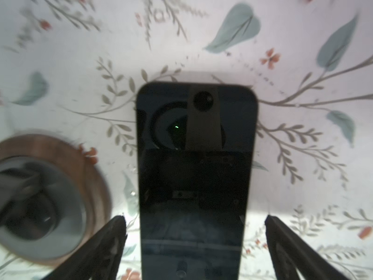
Prompt: How far is the wooden-based phone stand @ (39, 193) from my fingertips, in mm? A rough figure will do.
Response: 99 mm

Prompt: If the end effector wanted to touch the black phone @ (197, 169), how should it shift along each of its own axes, in mm? A rough figure will do.
Response: 2 mm to the right, then 25 mm up, then 17 mm forward

